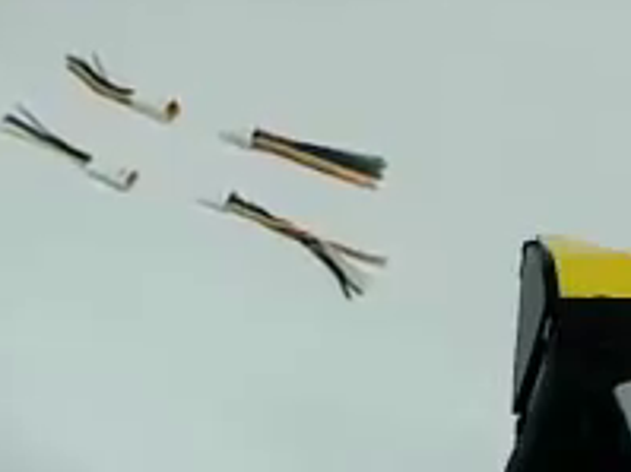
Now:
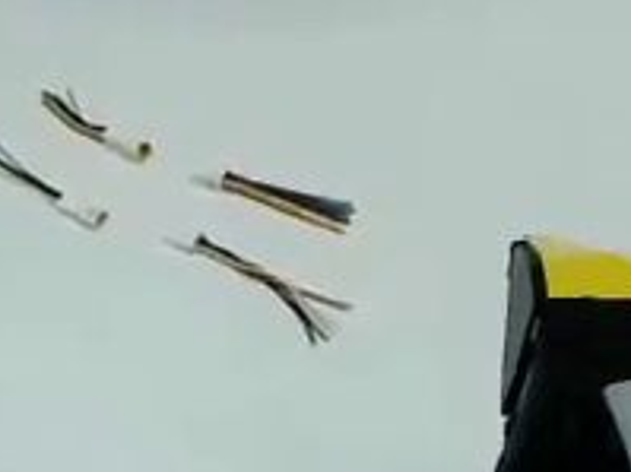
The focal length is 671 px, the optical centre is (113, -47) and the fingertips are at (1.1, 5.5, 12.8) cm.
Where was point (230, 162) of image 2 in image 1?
[259, 121]
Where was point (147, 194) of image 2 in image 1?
[177, 153]
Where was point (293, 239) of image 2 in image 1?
[325, 194]
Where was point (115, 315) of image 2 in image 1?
[146, 275]
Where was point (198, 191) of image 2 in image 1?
[228, 149]
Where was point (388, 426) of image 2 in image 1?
[423, 381]
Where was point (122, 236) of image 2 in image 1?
[151, 196]
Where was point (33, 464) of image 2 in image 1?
[63, 430]
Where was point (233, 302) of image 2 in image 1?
[264, 260]
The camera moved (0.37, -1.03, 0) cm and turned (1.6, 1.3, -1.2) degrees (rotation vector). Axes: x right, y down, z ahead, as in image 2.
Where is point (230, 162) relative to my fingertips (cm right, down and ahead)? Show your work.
Match in image 1: (259, 121)
Lens distortion: too large to triangulate
Depth: about 32.8 cm
Right of the camera: about 6.0 cm
Down from the camera: about 10.7 cm
Offset = (right, down, depth) - fingertips = (6.0, 10.7, 32.8) - (1.1, 5.5, 12.8) = (4.9, 5.2, 20.0) cm
Would closing now pinch that exact spot? no
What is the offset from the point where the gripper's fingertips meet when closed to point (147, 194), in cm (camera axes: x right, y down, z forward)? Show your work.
Match in image 1: (177, 153)
Lens distortion: too large to triangulate
Depth: about 32.2 cm
Right of the camera: about 1.7 cm
Down from the camera: about 12.2 cm
Offset = (right, down, depth) - fingertips = (1.7, 12.2, 32.2) - (1.1, 5.5, 12.8) = (0.6, 6.7, 19.4) cm
Would closing now pinch that exact spot? no
